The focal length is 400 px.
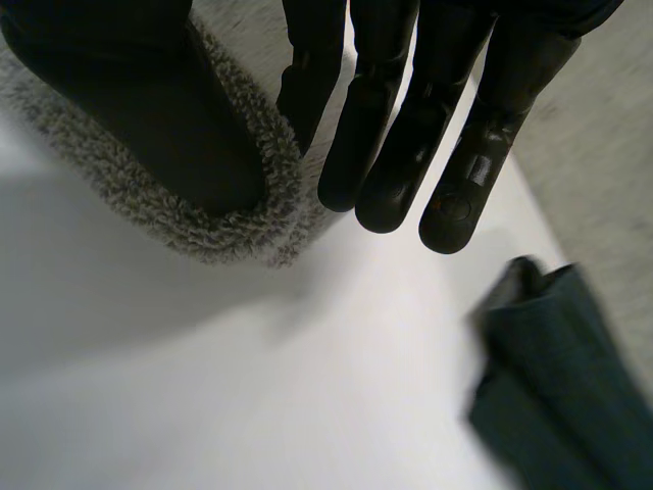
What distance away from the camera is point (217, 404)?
136 millimetres

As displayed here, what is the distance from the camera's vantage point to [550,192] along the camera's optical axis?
2.004ft

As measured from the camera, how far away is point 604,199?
1.871 feet

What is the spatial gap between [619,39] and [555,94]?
92mm

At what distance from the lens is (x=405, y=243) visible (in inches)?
10.20

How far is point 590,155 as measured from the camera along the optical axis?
0.570 m

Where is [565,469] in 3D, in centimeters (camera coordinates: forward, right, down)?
(24.0, 14.6, 13.7)

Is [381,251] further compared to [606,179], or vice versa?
[606,179]

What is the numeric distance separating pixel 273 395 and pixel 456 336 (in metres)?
0.149

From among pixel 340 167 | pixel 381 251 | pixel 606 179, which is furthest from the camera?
pixel 606 179

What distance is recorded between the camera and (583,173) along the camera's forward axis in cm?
58.0

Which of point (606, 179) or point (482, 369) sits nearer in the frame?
point (482, 369)

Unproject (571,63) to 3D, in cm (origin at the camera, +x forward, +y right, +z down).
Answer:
(56.1, 35.1, -25.1)

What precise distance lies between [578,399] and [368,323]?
0.144 metres

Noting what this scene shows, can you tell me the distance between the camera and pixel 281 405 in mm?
152

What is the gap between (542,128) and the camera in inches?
23.60

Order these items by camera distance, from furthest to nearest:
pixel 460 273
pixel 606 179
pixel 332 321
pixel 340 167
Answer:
pixel 606 179 > pixel 460 273 > pixel 332 321 > pixel 340 167

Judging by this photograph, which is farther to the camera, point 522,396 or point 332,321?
point 522,396

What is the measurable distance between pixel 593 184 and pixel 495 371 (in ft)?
1.472

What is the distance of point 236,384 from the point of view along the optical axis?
0.143 meters

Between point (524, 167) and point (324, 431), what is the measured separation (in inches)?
22.64

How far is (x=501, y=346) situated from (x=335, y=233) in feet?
0.495

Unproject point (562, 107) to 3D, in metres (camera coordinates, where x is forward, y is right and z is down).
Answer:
(0.578, 0.348, -0.194)
